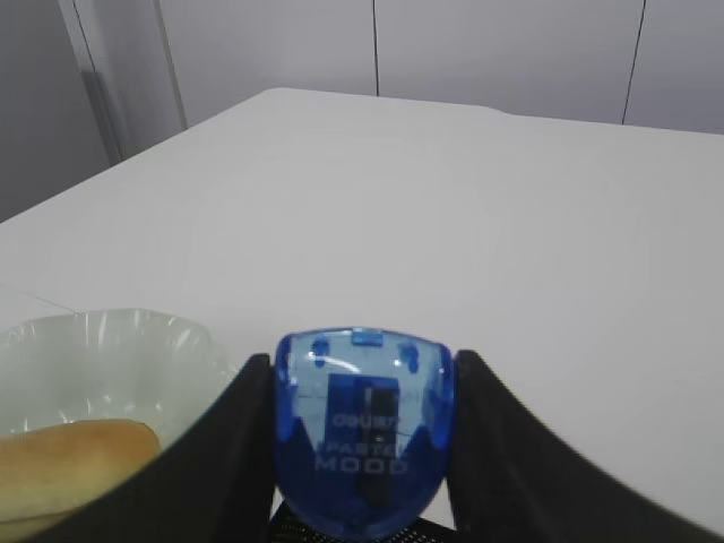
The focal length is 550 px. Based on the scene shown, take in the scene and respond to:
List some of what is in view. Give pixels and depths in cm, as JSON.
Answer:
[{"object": "translucent blue pencil sharpener", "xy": [362, 434], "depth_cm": 10.9}]

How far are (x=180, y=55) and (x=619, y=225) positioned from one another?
0.96 m

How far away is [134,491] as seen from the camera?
0.230 feet

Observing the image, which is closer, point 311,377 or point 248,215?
point 311,377

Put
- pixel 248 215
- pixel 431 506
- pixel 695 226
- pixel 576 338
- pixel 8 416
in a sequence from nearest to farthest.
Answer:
1. pixel 431 506
2. pixel 8 416
3. pixel 576 338
4. pixel 695 226
5. pixel 248 215

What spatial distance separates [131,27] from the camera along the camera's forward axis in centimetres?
121.1

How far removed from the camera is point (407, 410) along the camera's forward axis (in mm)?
109

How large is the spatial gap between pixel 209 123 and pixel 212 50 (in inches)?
10.93

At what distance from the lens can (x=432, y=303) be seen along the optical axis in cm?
45.9

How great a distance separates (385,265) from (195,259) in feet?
0.62

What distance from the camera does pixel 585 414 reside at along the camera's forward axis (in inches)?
13.84

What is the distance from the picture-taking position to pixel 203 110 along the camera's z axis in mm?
1218

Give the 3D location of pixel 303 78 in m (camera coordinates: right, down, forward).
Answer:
(-0.113, -0.322, 1.041)

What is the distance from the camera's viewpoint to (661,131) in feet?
2.39

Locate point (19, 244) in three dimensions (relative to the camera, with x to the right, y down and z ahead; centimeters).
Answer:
(-36.9, -0.6, 60.0)

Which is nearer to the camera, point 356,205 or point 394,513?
point 394,513

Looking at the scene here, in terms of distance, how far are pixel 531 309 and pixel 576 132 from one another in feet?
1.30

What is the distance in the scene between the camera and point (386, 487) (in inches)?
4.31
